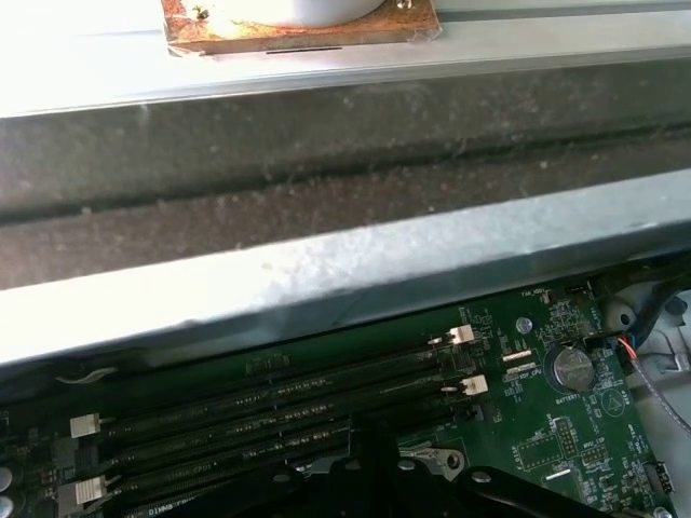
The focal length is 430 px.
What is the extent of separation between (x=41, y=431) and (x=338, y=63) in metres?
0.225

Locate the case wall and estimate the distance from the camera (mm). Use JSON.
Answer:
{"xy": [325, 271], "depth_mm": 35}

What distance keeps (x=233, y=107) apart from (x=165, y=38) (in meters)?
0.232

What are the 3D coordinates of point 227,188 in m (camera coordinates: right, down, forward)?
(-0.010, -0.006, 0.035)

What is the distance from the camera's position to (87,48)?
22.0 cm

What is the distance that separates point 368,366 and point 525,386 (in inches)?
2.90

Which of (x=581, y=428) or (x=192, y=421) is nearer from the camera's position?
(x=192, y=421)

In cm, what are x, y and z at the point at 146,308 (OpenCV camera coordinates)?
(-1.5, 0.3, 3.2)

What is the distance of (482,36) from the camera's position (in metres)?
0.267

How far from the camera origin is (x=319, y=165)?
0.036 m

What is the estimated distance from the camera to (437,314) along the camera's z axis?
19.4cm

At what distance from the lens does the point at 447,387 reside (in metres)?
0.180

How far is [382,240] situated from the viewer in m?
0.037

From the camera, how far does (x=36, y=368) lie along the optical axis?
126mm

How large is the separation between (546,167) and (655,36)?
13.72 inches

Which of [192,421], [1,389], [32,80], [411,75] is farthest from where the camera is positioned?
[411,75]

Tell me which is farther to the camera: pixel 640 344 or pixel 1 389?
pixel 640 344

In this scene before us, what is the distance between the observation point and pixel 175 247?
3.3 centimetres
